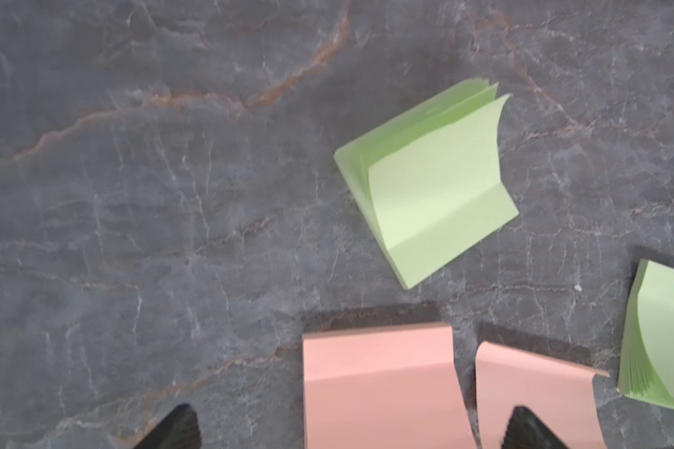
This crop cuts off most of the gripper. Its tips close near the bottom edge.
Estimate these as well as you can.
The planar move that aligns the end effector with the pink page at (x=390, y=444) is 1.9 cm right and 7.0 cm down.
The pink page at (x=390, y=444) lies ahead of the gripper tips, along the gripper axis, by 4.2 cm.
